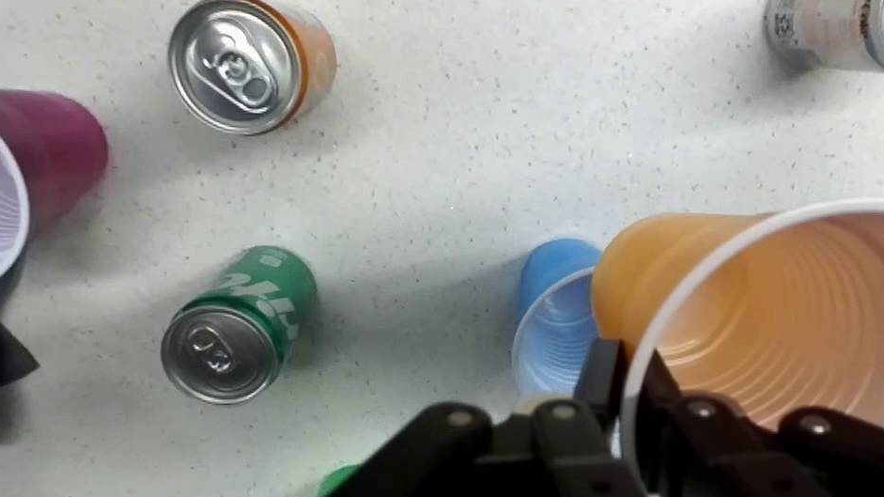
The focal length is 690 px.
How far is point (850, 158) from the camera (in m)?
0.429
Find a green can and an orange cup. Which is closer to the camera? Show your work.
Green can: pixel (230, 337), depth ≈ 33.0 cm
Orange cup: pixel (852, 304), depth ≈ 20.4 cm
Comparison: 20.4 < 33.0
Closer: orange cup
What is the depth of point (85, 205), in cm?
41.0
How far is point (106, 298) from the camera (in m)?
0.433
